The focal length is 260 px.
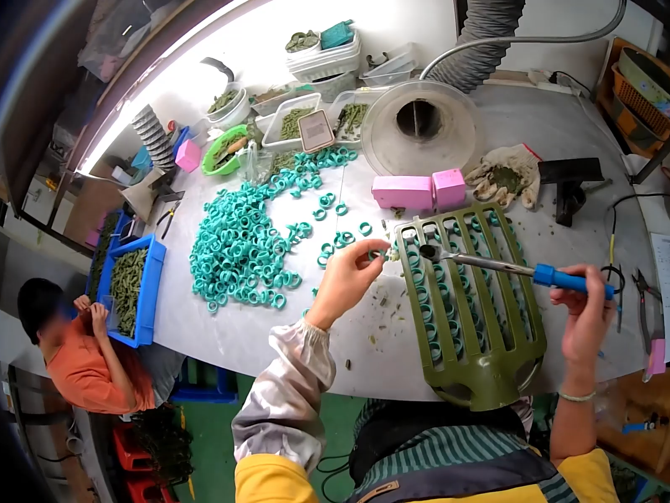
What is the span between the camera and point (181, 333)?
0.608 metres

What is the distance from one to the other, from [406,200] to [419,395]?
1.184 ft

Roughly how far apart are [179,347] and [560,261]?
36.56 inches

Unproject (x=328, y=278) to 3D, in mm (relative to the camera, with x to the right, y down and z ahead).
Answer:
(-8, 37, 348)

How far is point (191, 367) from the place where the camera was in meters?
1.484

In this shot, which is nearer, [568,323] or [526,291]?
[568,323]

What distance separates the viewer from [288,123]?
0.728m

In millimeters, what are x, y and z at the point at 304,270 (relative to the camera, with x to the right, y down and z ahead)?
(-62, 38, 530)

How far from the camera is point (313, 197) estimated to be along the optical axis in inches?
23.21

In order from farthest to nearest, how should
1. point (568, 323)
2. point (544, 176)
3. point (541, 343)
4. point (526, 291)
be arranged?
point (544, 176) → point (526, 291) → point (541, 343) → point (568, 323)

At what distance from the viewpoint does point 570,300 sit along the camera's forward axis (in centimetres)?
21.1

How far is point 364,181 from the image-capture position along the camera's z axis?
0.548 metres

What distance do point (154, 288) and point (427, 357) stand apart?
0.835 metres

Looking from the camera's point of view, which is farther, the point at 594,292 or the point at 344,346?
the point at 344,346

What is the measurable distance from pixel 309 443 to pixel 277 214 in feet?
1.627

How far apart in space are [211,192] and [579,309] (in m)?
0.944

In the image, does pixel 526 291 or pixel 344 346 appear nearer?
pixel 526 291

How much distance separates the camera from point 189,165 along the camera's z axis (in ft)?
2.790

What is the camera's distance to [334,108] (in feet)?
2.145

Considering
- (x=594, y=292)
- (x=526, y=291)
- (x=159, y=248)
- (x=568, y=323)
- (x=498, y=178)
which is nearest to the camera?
(x=594, y=292)

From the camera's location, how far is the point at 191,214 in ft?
2.556

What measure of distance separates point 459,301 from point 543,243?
0.220 metres

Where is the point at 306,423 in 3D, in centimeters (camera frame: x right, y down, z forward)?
(-4.7, 24.0, 30.4)
